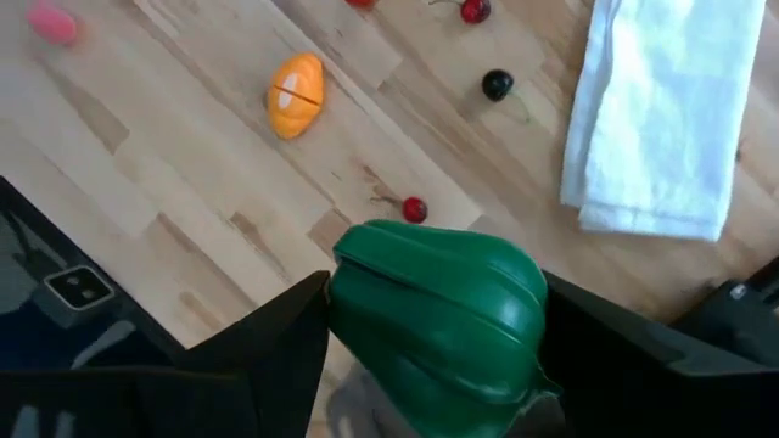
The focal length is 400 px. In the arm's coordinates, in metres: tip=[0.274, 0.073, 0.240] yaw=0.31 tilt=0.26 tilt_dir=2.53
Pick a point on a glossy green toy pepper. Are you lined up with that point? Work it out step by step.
Glossy green toy pepper: at (440, 290)
Where the gripper would land: (435, 287)
Offset right in the image ~ 0.002 m
Offset up in the image ~ 0.008 m
Image right, in the arm's axes = (cos(yaw), sin(yaw)) = (cos(0.31), sin(0.31)) = (0.952, 0.305)
Image up, in the arm's axes = (-sin(yaw), cos(yaw)) = (-0.305, 0.952)
Move = offset right * image right + offset up * image up = 0.002 * (0.952, 0.305) + 0.008 * (-0.305, 0.952) = (-0.001, 0.008) m
Target = tip + move = (0.274, 0.073) + (-0.001, 0.008) = (0.273, 0.081) m
Distance to move = sqrt((-0.001)**2 + 0.008**2) = 0.008 m
Lined up (within 0.02 m)? 0.008 < 0.02, so yes
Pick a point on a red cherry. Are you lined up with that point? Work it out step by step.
Red cherry: at (415, 207)
Where the gripper would land: (435, 287)
Offset right in the image ~ -0.032 m
Offset up in the image ~ -0.006 m (measured in the arm's xy plane; from this camera angle, the point appears above the landing spot)
Image right, in the arm's axes = (cos(yaw), sin(yaw)) = (cos(0.31), sin(0.31)) = (0.952, 0.305)
Image up, in the arm's axes = (-sin(yaw), cos(yaw)) = (-0.305, 0.952)
Move = offset right * image right + offset up * image up = -0.032 * (0.952, 0.305) + (-0.006) * (-0.305, 0.952) = (-0.029, -0.015) m
Target = tip + move = (0.274, 0.073) + (-0.029, -0.015) = (0.245, 0.058) m
Distance to move = sqrt((-0.029)**2 + (-0.015)**2) = 0.033 m
Lined up (within 0.02 m)? 0.033 >= 0.02, so no
